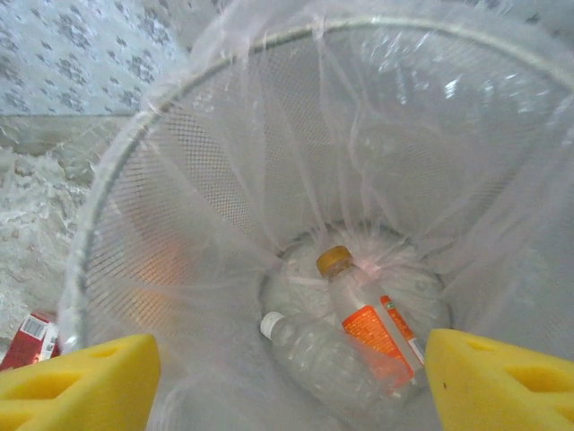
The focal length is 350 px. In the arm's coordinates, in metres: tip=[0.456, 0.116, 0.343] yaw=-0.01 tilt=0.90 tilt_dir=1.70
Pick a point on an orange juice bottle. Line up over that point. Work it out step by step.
Orange juice bottle: at (368, 313)
Where the gripper would land: (340, 372)
Error right in the image ≈ 0.031 m
Error up in the image ≈ 0.053 m
Image right, in the arm's axes = (cos(yaw), sin(yaw)) = (cos(-0.01), sin(-0.01)) = (1.000, -0.010)
Image up, in the arm's axes = (-sin(yaw), cos(yaw)) = (0.010, 1.000)
Move = error right × image right + error up × image up = 0.031 × (1.000, -0.010) + 0.053 × (0.010, 1.000) = (0.032, 0.053) m
Target = tip + move = (0.456, 0.116) + (0.032, 0.053) = (0.488, 0.169) m
Distance to move = √(0.032² + 0.053²) = 0.062 m
Lined up to begin with (within 0.02 m)? 0.062 ≥ 0.02, so no
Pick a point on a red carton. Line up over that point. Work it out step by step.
Red carton: at (34, 343)
Where the gripper would land: (340, 372)
Error right in the image ≈ -0.338 m
Error up in the image ≈ 0.037 m
Image right, in the arm's axes = (cos(yaw), sin(yaw)) = (cos(-0.01), sin(-0.01)) = (1.000, -0.010)
Image up, in the arm's axes = (-sin(yaw), cos(yaw)) = (0.010, 1.000)
Move = error right × image right + error up × image up = -0.338 × (1.000, -0.010) + 0.037 × (0.010, 1.000) = (-0.338, 0.040) m
Target = tip + move = (0.456, 0.116) + (-0.338, 0.040) = (0.118, 0.156) m
Distance to move = √((-0.338)² + 0.040²) = 0.340 m
Lined up to begin with (within 0.02 m)? 0.340 ≥ 0.02, so no
